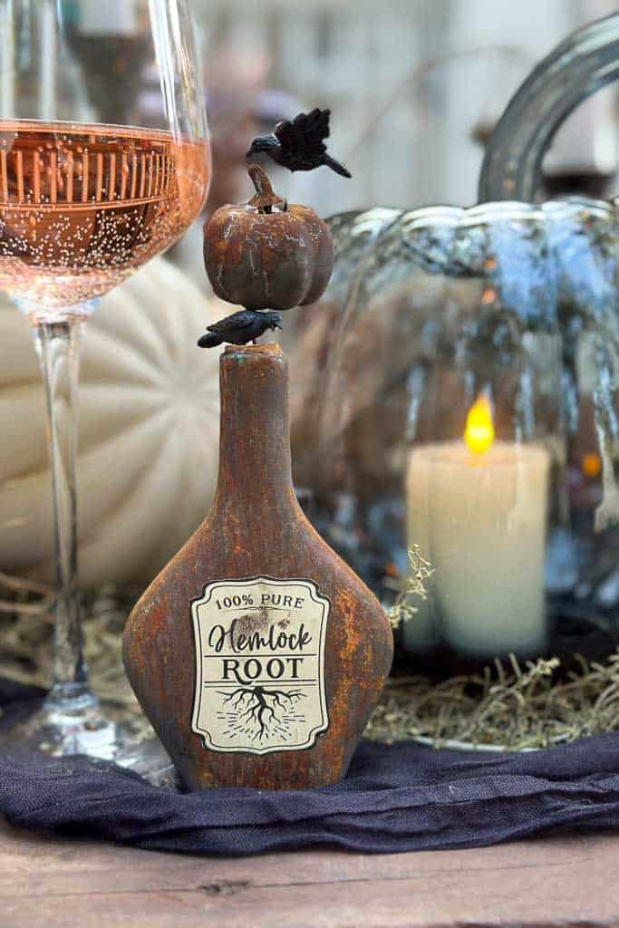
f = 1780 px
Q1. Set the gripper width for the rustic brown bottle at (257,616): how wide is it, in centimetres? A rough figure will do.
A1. 7 centimeters

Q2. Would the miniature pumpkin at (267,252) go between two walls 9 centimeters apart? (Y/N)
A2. Y

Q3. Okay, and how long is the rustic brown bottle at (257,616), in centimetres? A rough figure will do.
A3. 13 centimeters

